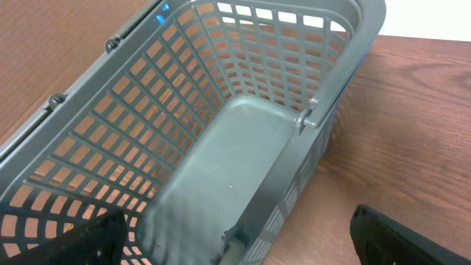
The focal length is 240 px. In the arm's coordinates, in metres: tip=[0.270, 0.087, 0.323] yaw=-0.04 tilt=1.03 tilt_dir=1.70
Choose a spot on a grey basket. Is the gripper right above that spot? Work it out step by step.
Grey basket: at (180, 139)
Where the gripper would land: (263, 239)
Error right in the picture ~ -0.191 m
Error up in the picture ~ 0.213 m
Picture right, in the arm's axes = (cos(yaw), sin(yaw)) = (cos(-0.04), sin(-0.04)) = (0.999, -0.040)
Picture up, in the arm's axes = (-sin(yaw), cos(yaw)) = (0.040, 0.999)
Move = error right * picture right + error up * picture up = -0.191 * (0.999, -0.040) + 0.213 * (0.040, 0.999) = (-0.182, 0.220) m
New position = tip + move = (0.270, 0.087) + (-0.182, 0.220) = (0.088, 0.307) m
Length of the move = sqrt((-0.182)**2 + 0.220**2) = 0.286 m
Lined up (within 0.02 m)? 0.286 >= 0.02, so no
